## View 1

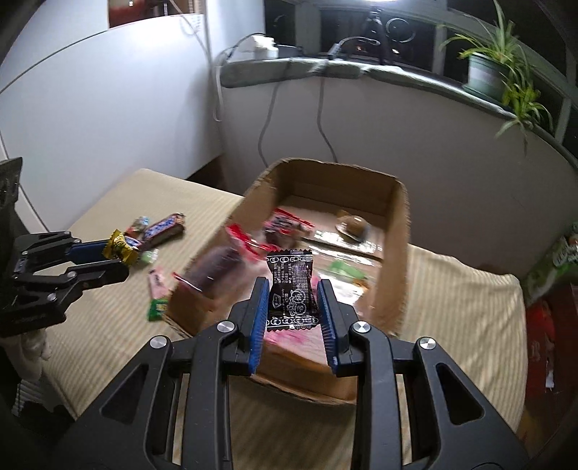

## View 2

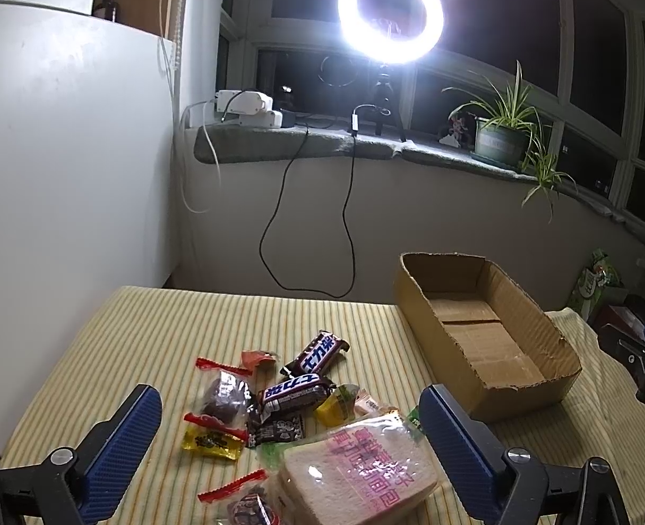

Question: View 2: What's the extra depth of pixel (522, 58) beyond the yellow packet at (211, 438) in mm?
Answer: Approximately 952 mm.

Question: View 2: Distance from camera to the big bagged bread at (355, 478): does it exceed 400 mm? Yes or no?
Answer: no

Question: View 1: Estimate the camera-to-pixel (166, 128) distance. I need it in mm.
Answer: Its depth is about 509 mm.

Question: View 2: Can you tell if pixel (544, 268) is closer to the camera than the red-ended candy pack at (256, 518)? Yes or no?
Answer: no

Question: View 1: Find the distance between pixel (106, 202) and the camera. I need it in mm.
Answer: Somewhere near 368 mm.

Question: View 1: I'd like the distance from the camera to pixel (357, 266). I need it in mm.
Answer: It's 240 mm away.

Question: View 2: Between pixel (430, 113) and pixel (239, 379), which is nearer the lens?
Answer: That's pixel (239, 379).

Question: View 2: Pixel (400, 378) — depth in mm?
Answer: The camera is 328 mm from pixel (400, 378).

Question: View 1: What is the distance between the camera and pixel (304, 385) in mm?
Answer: Roughly 155 mm from the viewpoint.

